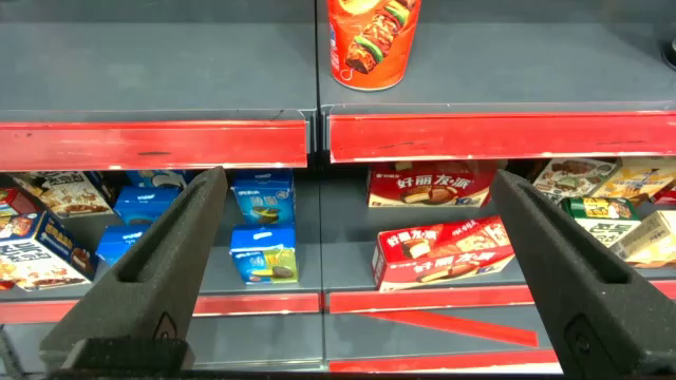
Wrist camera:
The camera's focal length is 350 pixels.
What is the true 3D distance from the red can at (372, 42) to the spot at pixel (145, 219)? Answer in meters. Just the number.
Answer:
0.487
Compute the norm of the vector from the spot at pixel (293, 103) to the spot at pixel (598, 187). Answer in meters. Just the number.
Answer:
0.638
What distance is the spot at pixel (596, 108) from the camera at? Answer in meters. Just the number.
Answer:
0.295
The spot at pixel (190, 203) from the spot at pixel (210, 91), distance? Answer in meters. Just the number.
Answer:
0.230
What depth does the camera see the red can at (372, 42) at? Answer in meters. Just the number.
Answer:
0.267
